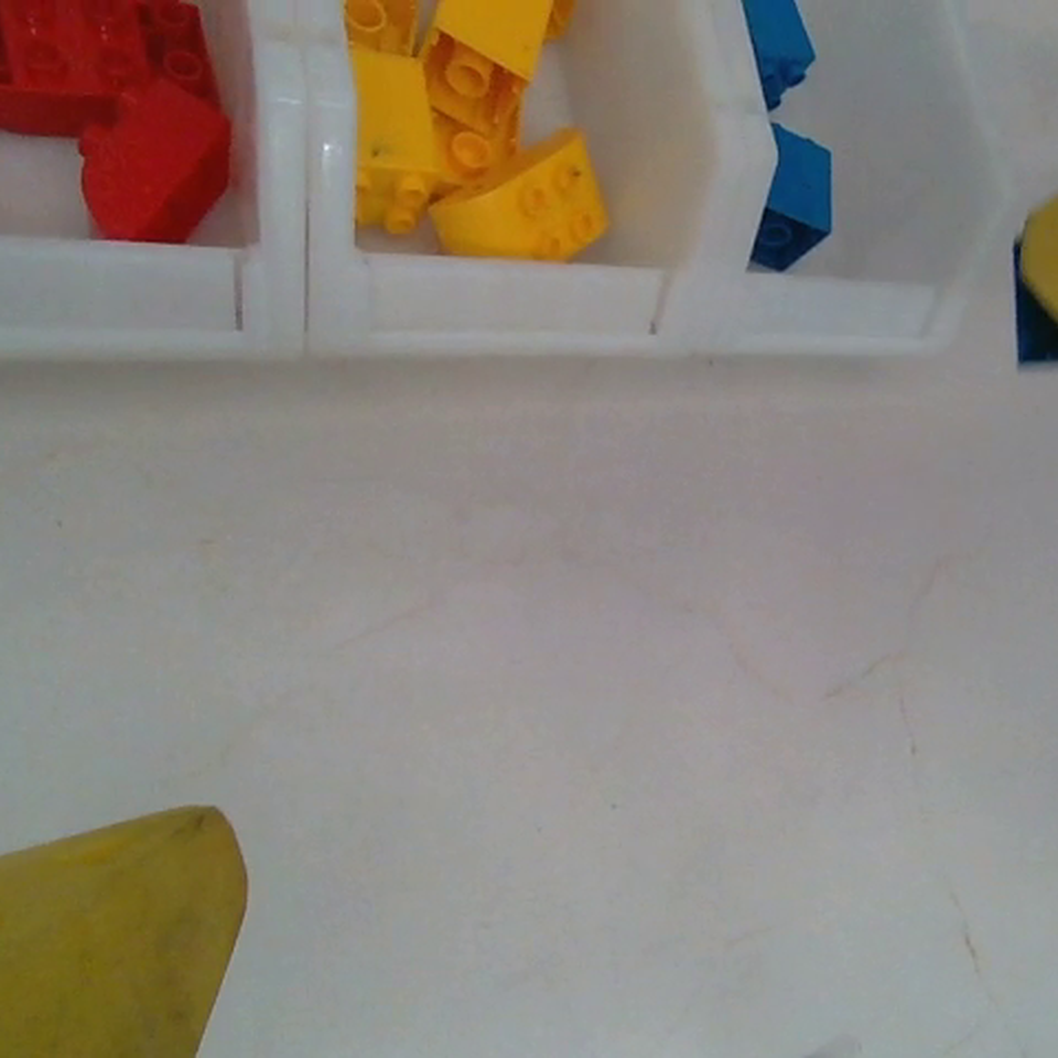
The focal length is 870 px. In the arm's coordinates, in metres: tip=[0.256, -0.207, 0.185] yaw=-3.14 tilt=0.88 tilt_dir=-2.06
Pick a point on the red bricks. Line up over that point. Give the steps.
Red bricks: at (98, 100)
Where the gripper would land: (368, 821)
Offset right in the image ~ -0.091 m
Offset up in the image ~ 0.184 m
Image right, in the arm's axes = (cos(yaw), sin(yaw)) = (cos(-3.14), sin(-3.14)) = (-1.000, -0.002)
Image up, in the arm's axes = (-sin(yaw), cos(yaw)) = (0.002, -1.000)
Move = offset right * image right + offset up * image up = -0.091 * (-1.000, -0.002) + 0.184 * (0.002, -1.000) = (0.091, -0.184) m
Target = tip + move = (0.256, -0.207) + (0.091, -0.184) = (0.347, -0.391) m
Distance to move = sqrt(0.091**2 + (-0.184)**2) = 0.205 m
Lined up before the move (within 0.02 m)? 0.205 >= 0.02, so no
